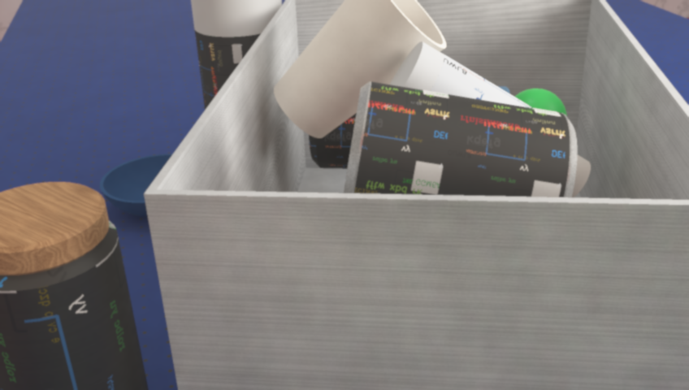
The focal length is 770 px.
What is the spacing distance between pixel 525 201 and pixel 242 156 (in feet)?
0.742

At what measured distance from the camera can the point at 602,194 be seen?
588mm

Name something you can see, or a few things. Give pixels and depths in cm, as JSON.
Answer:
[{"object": "cup", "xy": [352, 60], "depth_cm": 49.3}, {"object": "can", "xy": [457, 146], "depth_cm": 37.0}]

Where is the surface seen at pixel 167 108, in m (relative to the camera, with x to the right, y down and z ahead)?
(-0.209, -0.103, 0.910)

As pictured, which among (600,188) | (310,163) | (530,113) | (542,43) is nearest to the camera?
(530,113)

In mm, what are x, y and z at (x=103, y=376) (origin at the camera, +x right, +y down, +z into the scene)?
(-119, 90, 381)

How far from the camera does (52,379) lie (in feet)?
1.203

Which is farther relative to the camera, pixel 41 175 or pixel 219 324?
pixel 41 175

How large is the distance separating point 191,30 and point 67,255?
0.921m

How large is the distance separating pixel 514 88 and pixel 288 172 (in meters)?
0.216

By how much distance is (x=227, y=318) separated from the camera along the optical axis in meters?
0.365

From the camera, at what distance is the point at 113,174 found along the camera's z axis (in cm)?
69.5

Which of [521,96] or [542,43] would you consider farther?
[542,43]

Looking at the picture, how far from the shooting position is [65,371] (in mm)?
367

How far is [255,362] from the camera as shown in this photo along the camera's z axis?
1.231ft

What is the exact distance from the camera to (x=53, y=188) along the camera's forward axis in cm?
38.7

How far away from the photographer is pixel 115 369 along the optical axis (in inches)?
15.20

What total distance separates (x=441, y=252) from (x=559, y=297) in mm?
57
